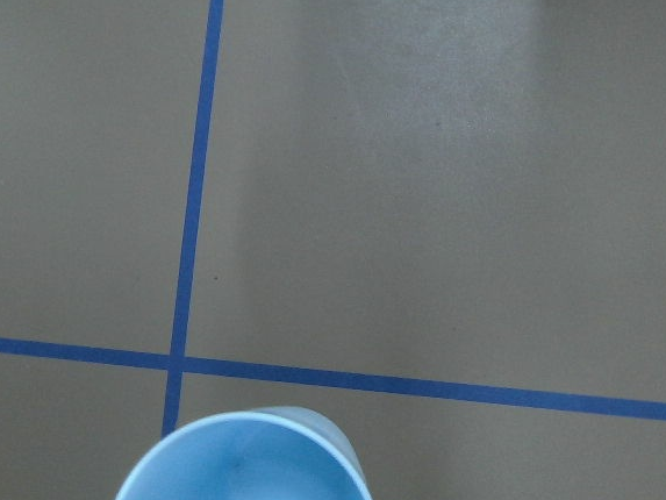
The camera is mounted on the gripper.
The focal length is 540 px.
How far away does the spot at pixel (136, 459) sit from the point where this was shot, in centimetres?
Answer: Maybe 34.5 centimetres.
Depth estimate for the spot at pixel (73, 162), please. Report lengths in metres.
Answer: Maybe 0.368 metres.
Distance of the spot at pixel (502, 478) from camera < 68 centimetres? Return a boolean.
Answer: true
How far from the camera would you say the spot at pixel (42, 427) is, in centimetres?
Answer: I'd estimate 35.5 centimetres.
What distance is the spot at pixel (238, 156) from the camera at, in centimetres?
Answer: The spot at pixel (238, 156) sits about 35.4 centimetres away.
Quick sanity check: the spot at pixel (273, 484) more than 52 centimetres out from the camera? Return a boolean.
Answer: false
